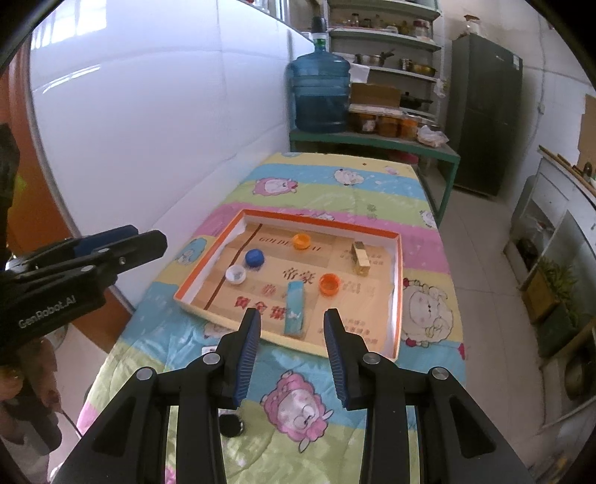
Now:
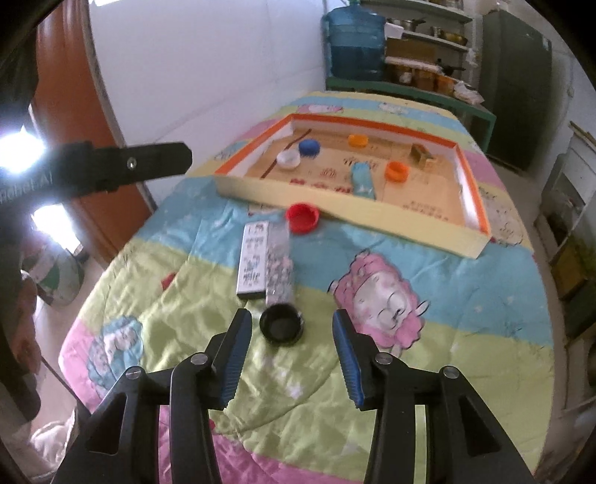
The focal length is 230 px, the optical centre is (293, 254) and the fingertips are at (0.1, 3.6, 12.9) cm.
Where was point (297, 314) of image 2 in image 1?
[238, 420]
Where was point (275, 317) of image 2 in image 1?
[225, 421]
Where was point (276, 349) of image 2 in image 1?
[228, 438]
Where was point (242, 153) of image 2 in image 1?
[197, 269]
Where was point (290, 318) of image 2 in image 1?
[235, 422]
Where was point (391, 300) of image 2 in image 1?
[304, 409]
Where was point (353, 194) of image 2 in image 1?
[285, 318]
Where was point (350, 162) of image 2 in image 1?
[289, 276]
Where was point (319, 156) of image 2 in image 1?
[263, 267]
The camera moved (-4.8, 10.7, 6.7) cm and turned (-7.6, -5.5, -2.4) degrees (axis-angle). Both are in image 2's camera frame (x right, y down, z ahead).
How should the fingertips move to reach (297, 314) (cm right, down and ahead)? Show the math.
Same point in image 1: (238, 420)
Lens distortion: too large to triangulate
Depth: about 15.2 cm
Right of the camera = (x - centre x) * depth / focal length = (297 - 293) * 15.2 / 230 = 0.3 cm
Down from the camera = (y - centre y) * depth / focal length = (314 - 254) * 15.2 / 230 = 4.0 cm
From the fingertips = (right, down, depth) - fingertips = (0.3, 4.0, 15.2) - (0.1, 3.6, 12.9) = (0.2, 0.4, 2.3) cm
Between the fingers? no
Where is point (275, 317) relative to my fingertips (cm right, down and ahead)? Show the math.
Same point in image 1: (225, 421)
Lens distortion: too large to triangulate
Depth: about 15.3 cm
Right of the camera = (x - centre x) * depth / focal length = (275 - 293) * 15.3 / 230 = -1.2 cm
Down from the camera = (y - centre y) * depth / focal length = (317 - 254) * 15.3 / 230 = 4.2 cm
From the fingertips = (right, down, depth) - fingertips = (-1.2, 4.2, 15.3) - (0.1, 3.6, 12.9) = (-1.3, 0.6, 2.4) cm
Between the fingers? no
